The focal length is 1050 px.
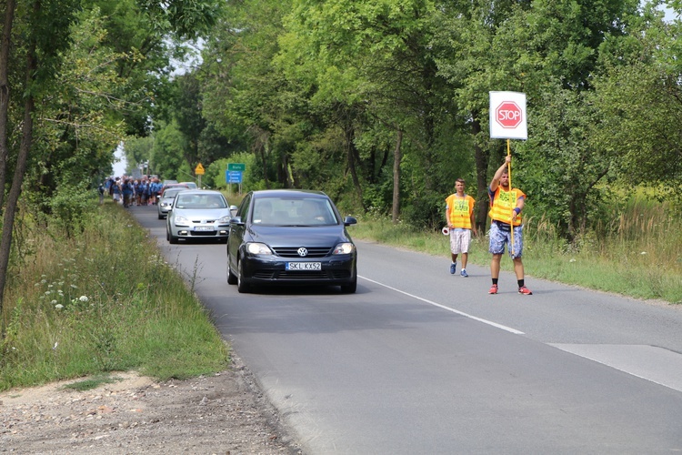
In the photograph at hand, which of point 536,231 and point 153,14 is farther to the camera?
point 536,231

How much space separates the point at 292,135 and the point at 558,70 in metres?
23.7

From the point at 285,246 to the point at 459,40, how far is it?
1506 cm

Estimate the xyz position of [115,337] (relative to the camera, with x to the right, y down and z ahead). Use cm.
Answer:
(-212, 103, 991)

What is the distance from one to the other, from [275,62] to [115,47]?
7.09 m

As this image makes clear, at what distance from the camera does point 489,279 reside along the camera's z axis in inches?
766

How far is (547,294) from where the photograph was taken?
16.7m

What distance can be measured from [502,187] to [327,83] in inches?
929

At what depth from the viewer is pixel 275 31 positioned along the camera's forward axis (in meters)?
52.4

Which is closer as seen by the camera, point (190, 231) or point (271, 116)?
point (190, 231)

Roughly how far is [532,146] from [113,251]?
11.4 m

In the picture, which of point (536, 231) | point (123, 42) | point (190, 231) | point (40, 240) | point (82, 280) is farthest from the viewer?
point (123, 42)

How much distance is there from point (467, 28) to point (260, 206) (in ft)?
42.3

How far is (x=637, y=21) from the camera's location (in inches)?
1053

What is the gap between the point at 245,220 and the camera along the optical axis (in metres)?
17.5

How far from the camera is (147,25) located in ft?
36.6

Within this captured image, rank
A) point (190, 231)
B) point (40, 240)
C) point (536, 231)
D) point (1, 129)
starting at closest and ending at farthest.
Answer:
point (1, 129) < point (40, 240) < point (536, 231) < point (190, 231)

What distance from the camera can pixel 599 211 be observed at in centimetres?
2519

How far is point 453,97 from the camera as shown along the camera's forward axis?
30.8 meters

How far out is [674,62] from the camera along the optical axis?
1958 cm

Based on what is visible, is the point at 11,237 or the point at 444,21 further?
the point at 444,21

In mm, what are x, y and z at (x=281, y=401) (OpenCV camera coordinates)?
(-453, 1325, 8016)

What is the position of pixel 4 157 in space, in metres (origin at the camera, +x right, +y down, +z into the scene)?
(-3.28, -0.68, 10.27)
